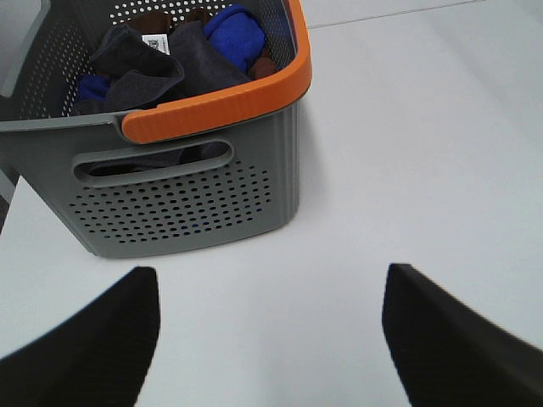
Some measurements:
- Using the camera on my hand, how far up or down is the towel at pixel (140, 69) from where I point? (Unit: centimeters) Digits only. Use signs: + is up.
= 2.9
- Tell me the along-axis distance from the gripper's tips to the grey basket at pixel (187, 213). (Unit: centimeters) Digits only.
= 24.1
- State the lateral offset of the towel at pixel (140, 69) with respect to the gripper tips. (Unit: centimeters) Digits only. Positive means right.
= -13.0
